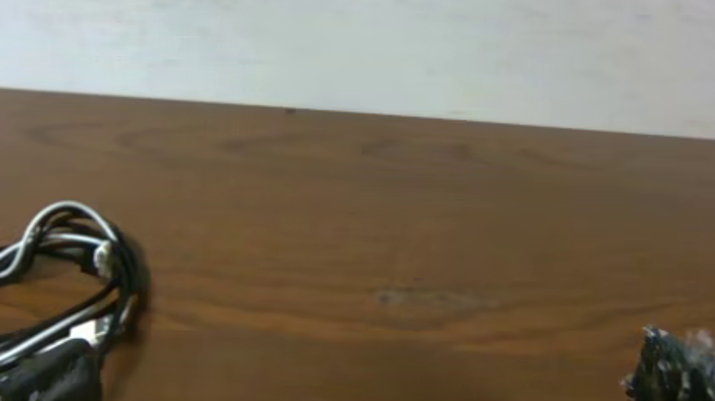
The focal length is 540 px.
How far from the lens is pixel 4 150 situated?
490 millimetres

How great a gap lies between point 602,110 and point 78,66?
595mm

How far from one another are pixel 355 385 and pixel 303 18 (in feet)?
1.32

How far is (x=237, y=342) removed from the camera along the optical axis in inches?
12.39

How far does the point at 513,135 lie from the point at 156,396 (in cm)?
45.2

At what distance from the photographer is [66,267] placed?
36.1 centimetres

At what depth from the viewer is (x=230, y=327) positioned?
0.33 meters

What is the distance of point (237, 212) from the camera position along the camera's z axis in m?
0.43

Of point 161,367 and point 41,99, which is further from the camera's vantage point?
point 41,99

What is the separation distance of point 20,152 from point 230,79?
0.22 metres

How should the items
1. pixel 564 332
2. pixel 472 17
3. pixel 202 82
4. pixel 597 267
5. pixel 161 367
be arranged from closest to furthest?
pixel 161 367, pixel 564 332, pixel 597 267, pixel 472 17, pixel 202 82

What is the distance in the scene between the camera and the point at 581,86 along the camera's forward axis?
23.32 inches

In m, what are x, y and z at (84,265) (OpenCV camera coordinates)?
(-0.183, 0.043, 0.355)

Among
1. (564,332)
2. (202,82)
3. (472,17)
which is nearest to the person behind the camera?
(564,332)

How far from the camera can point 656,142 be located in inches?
23.70

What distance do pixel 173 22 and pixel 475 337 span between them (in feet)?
1.49

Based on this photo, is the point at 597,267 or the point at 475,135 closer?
the point at 597,267

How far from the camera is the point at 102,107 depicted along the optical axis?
23.01 inches

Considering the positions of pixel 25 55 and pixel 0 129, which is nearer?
pixel 0 129

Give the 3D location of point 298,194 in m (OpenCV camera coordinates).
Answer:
(-0.050, -0.005, 0.458)

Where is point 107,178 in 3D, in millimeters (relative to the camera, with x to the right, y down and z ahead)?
(-217, -19, 462)

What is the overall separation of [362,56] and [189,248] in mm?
302

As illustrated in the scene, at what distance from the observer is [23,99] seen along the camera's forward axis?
58.8cm
